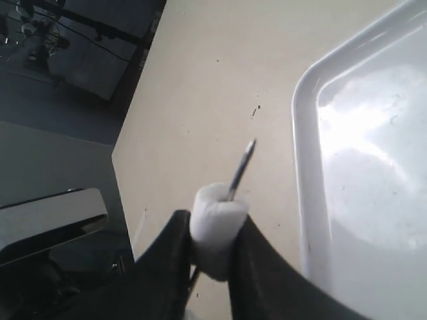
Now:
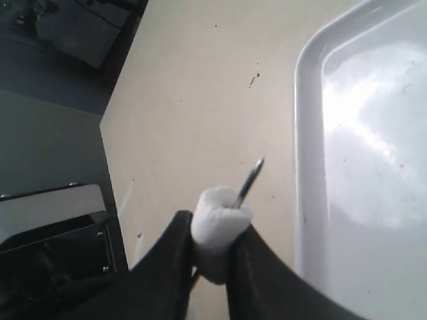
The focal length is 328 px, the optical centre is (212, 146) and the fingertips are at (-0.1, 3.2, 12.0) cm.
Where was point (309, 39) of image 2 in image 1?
[304, 74]
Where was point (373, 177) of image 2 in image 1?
[370, 204]
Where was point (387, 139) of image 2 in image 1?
[380, 167]
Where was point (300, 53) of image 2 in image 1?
[296, 87]
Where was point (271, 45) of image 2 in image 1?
[269, 78]
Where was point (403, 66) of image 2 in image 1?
[390, 98]
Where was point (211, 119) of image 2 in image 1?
[217, 149]
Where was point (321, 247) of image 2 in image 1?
[326, 273]
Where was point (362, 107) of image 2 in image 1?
[355, 136]
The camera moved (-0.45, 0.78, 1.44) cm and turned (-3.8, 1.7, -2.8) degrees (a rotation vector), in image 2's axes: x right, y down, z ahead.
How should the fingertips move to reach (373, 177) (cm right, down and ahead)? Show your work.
Same point in image 1: (370, 204)
Lens distortion: small
Without the rotation = (370, 204) rotated by (3.8, -1.7, 2.8) degrees = (354, 188)
Disparity in x = 354 - 373 = -19 px
Pixels from centre = 354 - 212 = 142 px
Depth = (focal length × move right - pixels from centre × move ahead) / disparity = (328 × (-0.45) - 142 × 1.44) / (-19) = (-147.6 - 204.48) / (-19) = -352.08 / (-19) = 18.5 cm
Right of the camera = (x - centre x) × depth / focal length = (373 - 212) × 18.5 / 328 = 9.1 cm
Down from the camera = (y - centre y) × depth / focal length = (177 - 146) × 18.5 / 328 = 1.7 cm
Offset = (right, down, depth) - fingertips = (9.1, 1.7, 18.5) - (-0.1, 3.2, 12.0) = (9.2, -1.5, 6.5) cm
Between the fingers? no
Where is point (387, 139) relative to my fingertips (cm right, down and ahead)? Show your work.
Same point in image 1: (380, 167)
Lens distortion: small
Without the rotation = (380, 167) rotated by (3.8, -1.7, 2.8) degrees = (367, 153)
Disparity in x = 367 - 387 = -20 px
Pixels from centre = 367 - 212 = 155 px
Depth = (focal length × move right - pixels from centre × move ahead) / disparity = (328 × (-0.45) - 155 × 1.44) / (-20) = (-147.6 - 223.2) / (-20) = -370.8 / (-20) = 18.5 cm
Right of the camera = (x - centre x) × depth / focal length = (387 - 212) × 18.5 / 328 = 9.9 cm
Down from the camera = (y - centre y) × depth / focal length = (139 - 146) × 18.5 / 328 = -0.4 cm
Offset = (right, down, depth) - fingertips = (9.9, -0.4, 18.5) - (-0.1, 3.2, 12.0) = (10.0, -3.6, 6.5) cm
Between the fingers? no
